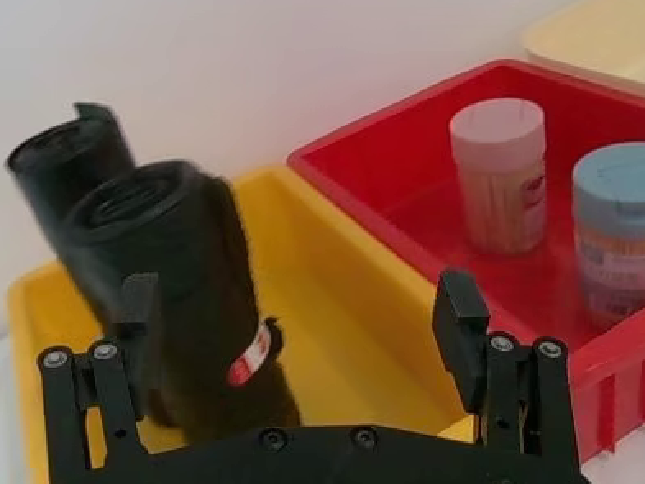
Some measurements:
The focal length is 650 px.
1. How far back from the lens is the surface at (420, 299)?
10.8in
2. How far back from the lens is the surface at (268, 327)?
9.7in
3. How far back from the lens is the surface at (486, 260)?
15.3in
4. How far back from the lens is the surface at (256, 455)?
4.3in
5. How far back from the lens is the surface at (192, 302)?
8.2in
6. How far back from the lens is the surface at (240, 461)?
4.2in
